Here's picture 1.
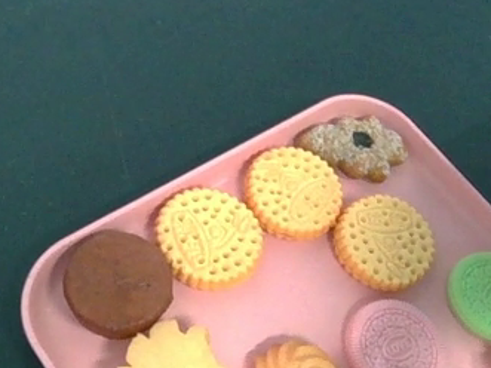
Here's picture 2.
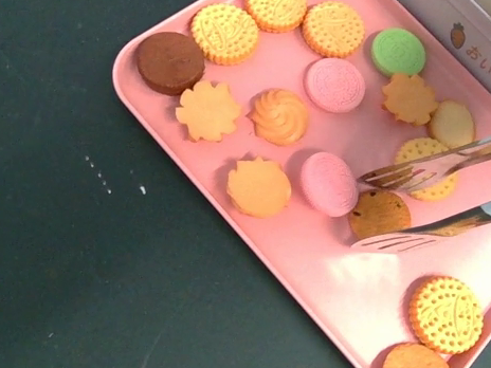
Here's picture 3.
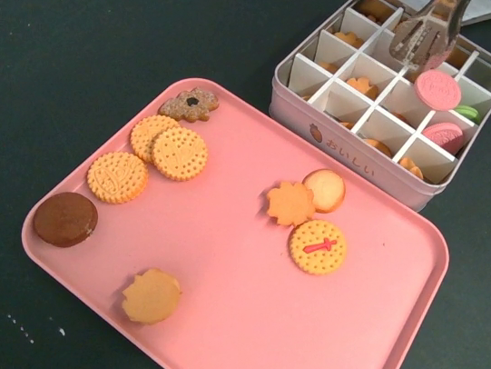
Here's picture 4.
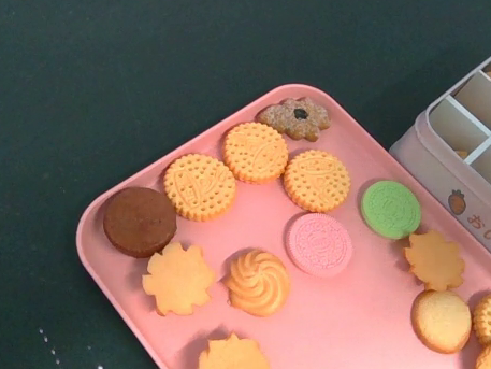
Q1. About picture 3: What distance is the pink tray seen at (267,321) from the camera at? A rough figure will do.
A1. 31 centimeters

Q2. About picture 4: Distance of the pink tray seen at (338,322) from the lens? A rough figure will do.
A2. 29 centimeters

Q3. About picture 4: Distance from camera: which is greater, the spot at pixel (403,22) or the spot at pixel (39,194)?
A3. the spot at pixel (403,22)

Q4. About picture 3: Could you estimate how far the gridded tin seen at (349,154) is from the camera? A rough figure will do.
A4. 34 centimeters

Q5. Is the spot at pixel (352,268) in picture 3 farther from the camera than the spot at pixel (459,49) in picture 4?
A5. no

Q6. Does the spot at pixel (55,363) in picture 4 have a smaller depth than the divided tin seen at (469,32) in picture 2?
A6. yes

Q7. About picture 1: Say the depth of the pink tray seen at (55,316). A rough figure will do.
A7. 25 centimeters

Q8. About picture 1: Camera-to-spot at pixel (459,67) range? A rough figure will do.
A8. 39 centimeters

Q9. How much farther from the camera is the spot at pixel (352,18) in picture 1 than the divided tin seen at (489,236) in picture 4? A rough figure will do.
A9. 7 centimeters

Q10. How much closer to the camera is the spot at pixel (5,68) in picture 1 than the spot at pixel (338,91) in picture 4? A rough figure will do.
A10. 7 centimeters

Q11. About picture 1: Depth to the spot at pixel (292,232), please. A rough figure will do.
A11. 29 centimeters

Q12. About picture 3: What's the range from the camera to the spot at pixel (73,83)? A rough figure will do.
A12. 41 centimeters

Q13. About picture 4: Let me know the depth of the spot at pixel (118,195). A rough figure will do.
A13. 29 centimeters

